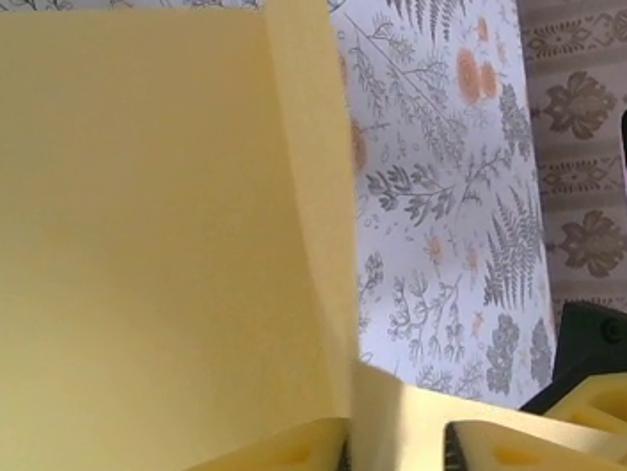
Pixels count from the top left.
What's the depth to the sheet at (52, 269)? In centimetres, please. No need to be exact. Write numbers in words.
Nineteen centimetres.
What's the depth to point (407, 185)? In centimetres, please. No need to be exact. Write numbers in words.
Forty centimetres.
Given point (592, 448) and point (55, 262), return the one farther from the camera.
Point (55, 262).
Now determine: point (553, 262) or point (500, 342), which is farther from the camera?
Point (553, 262).
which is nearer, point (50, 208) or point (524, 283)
Point (50, 208).
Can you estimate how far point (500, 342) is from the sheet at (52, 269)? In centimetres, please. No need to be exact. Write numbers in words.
Thirty-eight centimetres.
